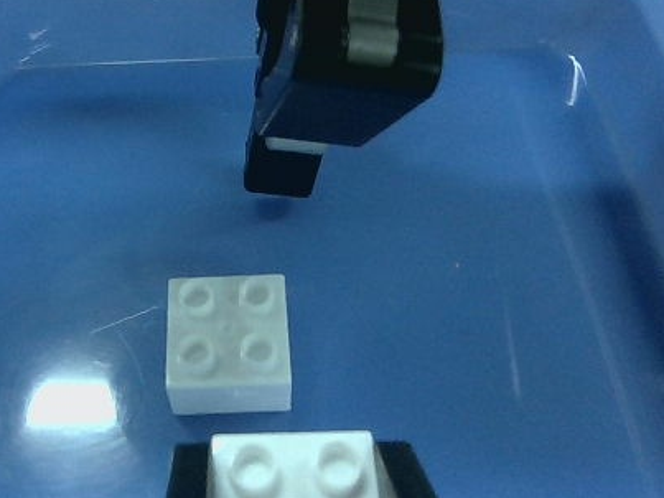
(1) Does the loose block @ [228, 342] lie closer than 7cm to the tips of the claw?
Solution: Yes.
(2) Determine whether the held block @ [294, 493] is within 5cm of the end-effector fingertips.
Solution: Yes.
